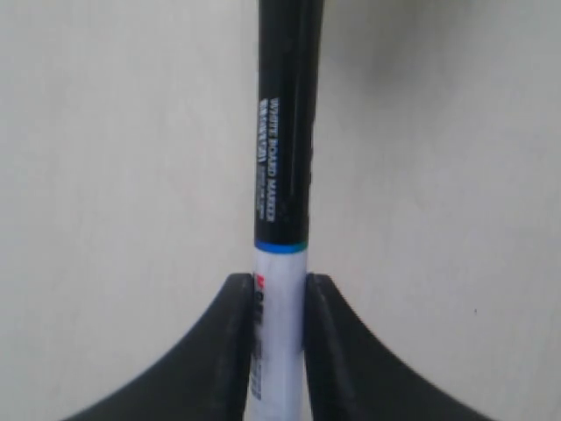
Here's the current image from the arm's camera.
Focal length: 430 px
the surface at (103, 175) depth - 20 centimetres.
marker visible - Yes.
